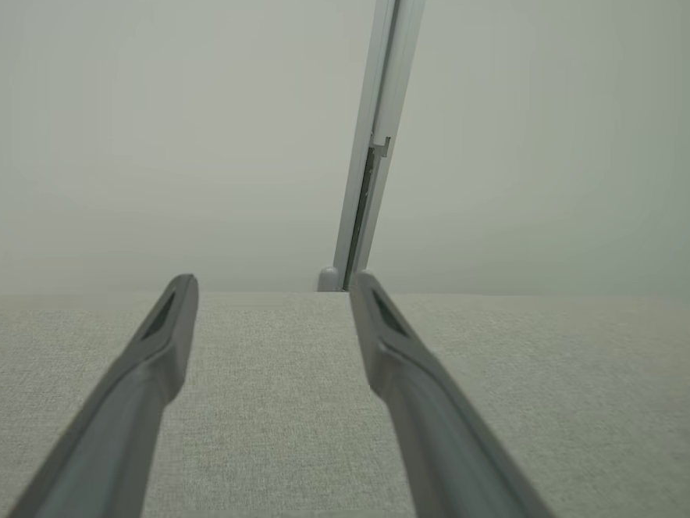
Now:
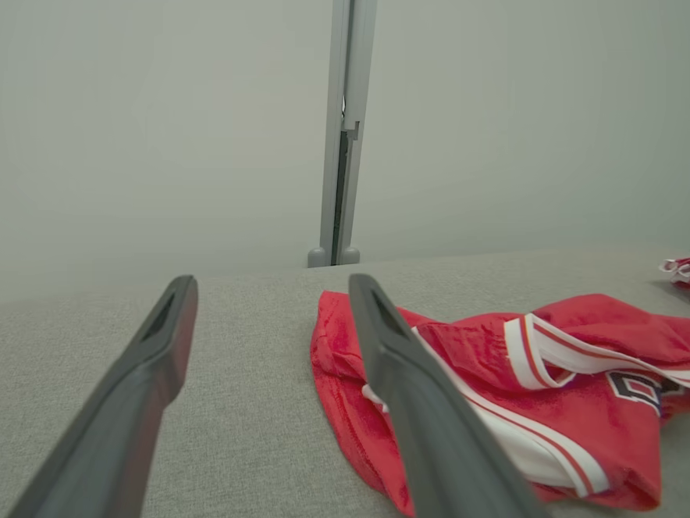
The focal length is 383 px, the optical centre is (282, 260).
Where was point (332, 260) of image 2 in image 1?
[345, 282]
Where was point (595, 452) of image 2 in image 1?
out of view
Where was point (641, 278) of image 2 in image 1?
out of view
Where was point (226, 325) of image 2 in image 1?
[223, 354]
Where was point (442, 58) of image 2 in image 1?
[485, 79]
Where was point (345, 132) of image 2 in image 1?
[373, 147]
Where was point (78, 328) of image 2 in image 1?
[52, 338]
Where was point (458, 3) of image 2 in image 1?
[509, 22]
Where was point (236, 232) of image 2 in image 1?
[245, 242]
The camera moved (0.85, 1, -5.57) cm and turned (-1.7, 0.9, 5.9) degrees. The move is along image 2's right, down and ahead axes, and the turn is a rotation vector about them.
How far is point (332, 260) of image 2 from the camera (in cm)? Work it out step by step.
In image 1: (345, 282)
Lens distortion: small
Corrected for the turn = (345, 282) rotated by (1.7, -0.9, -5.9) degrees = (340, 264)
Disparity in x = 340 − 332 = 8 px, too small to triangulate
Depth ≈ 87.9 cm
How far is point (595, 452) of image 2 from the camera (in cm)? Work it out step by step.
In image 1: out of view, so can't triangulate
Depth ≈ 20.6 cm
